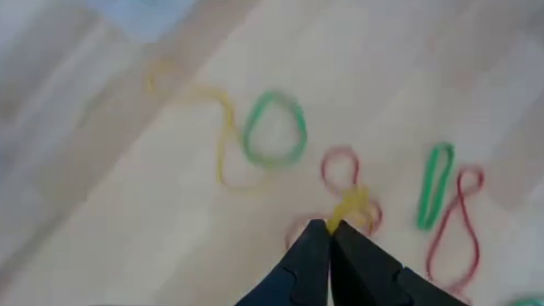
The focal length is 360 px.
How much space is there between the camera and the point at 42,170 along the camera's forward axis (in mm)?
304

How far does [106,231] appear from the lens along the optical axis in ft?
0.973

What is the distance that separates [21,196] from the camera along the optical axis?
0.302 m

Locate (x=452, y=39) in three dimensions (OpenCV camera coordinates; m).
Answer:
(0.155, -0.098, 0.305)

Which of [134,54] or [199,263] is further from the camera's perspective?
[134,54]

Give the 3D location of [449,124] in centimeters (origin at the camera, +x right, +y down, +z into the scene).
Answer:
(15.0, -2.4, 29.7)

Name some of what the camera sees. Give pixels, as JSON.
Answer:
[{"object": "yellow rubber band", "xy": [352, 206]}]

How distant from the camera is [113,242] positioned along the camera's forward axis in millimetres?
295

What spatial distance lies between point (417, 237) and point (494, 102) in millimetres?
132

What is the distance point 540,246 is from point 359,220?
15.3 cm

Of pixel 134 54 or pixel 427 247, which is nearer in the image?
pixel 427 247

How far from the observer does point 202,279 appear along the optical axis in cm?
28.9

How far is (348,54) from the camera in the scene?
30.7cm

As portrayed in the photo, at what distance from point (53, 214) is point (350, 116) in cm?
26.2

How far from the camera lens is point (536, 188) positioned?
0.289 meters

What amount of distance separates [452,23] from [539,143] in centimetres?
12.6

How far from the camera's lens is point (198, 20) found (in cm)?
31.4
